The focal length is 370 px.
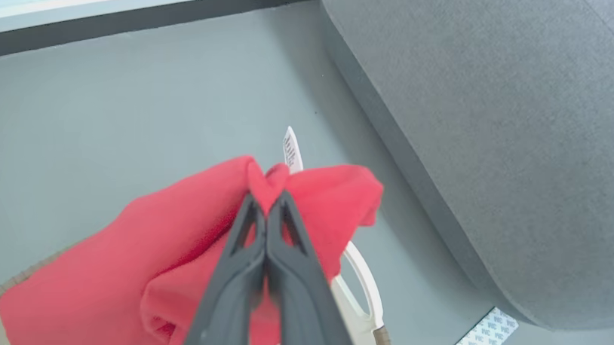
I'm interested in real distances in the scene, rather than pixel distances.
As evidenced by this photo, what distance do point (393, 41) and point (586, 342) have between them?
0.51m

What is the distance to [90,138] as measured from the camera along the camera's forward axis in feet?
1.32

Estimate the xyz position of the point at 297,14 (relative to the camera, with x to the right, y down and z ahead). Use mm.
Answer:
(-15, -263, 607)

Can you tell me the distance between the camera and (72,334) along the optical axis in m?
0.14

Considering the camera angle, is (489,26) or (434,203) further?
(434,203)

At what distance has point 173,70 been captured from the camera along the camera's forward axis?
47.9cm

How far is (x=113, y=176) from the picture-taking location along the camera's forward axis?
1.295 ft

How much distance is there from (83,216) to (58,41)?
0.780ft

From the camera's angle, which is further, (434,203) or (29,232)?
(434,203)

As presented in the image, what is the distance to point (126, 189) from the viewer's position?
0.40 m

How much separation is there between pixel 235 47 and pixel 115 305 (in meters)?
0.47

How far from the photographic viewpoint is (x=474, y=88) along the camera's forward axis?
369 millimetres

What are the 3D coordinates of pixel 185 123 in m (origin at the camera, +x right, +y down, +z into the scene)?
(-0.154, -0.063, 0.455)

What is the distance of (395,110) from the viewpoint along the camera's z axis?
1.493ft

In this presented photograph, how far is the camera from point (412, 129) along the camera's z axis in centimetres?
44.4

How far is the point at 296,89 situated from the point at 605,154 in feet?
1.17
